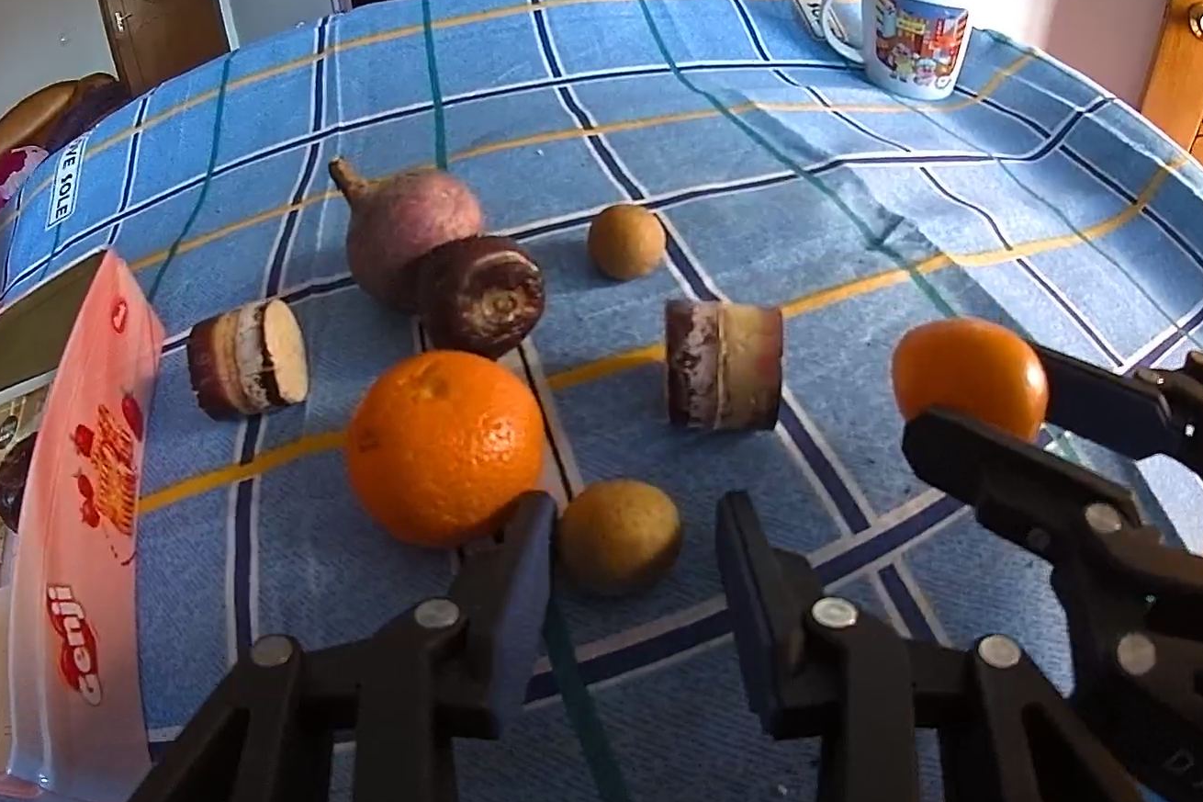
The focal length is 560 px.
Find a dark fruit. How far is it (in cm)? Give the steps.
Position in the image: (479, 290)
Endpoints: (418, 297), (545, 297)
Span in the image = 545 - 418 = 127 px
Actual span ≈ 3.7 cm
Depth = focal length * actual span / span in the image = 560 * 3.7 / 127 = 16.3 cm
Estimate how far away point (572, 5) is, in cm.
33.8
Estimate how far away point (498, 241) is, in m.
0.155
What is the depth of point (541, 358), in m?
0.167
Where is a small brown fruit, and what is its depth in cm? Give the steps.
Position in the image: (628, 241)
Endpoints: (588, 242), (665, 242)
Span in the image = 665 - 588 = 77 px
Actual span ≈ 2.6 cm
Depth = focal length * actual span / span in the image = 560 * 2.6 / 77 = 18.9 cm
